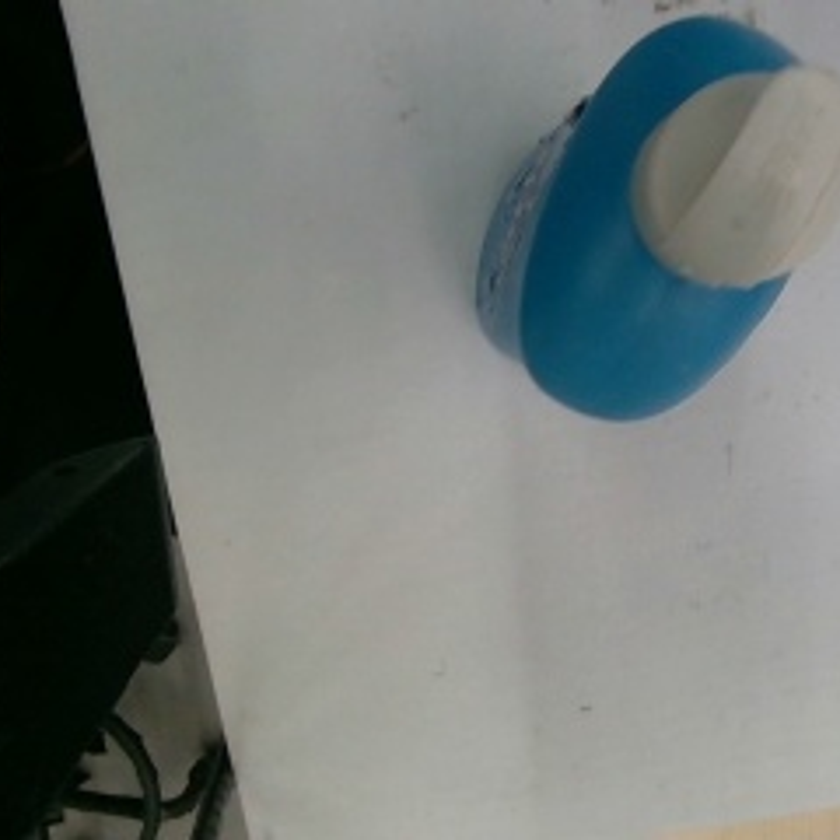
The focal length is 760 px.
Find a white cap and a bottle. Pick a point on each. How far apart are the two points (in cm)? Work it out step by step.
White cap: at (743, 155), depth ≈ 11.3 cm
Bottle: at (673, 201), depth ≈ 11.9 cm
Offset in the image plane ≈ 1.0 cm
Depth offset = 11.9 - 11.3 = 0.6 cm
Distance = sqrt(offset in the image plane^2 + depth offset^2) = sqrt(1.0^2 + 0.6^2) = 1.2 cm
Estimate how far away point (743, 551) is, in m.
0.333
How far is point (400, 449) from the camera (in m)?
0.318
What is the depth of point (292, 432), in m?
0.314
